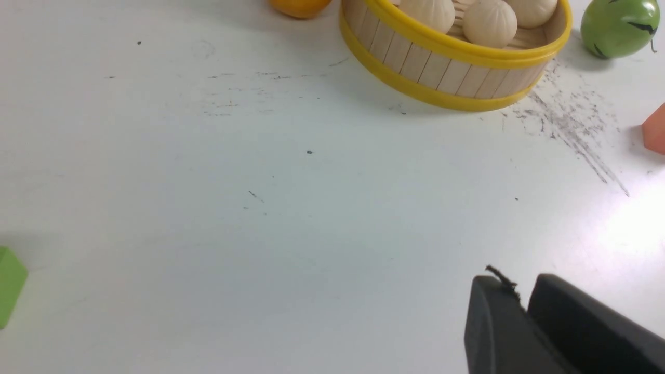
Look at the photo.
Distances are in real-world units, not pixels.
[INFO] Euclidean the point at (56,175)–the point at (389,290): 9 inches
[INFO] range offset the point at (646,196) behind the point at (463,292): 4 inches
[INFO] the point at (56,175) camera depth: 13 inches
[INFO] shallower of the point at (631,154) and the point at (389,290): The point at (389,290)
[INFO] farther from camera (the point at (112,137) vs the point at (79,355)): The point at (112,137)
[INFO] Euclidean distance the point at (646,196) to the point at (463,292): 9 inches
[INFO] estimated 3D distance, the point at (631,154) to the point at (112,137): 18 inches
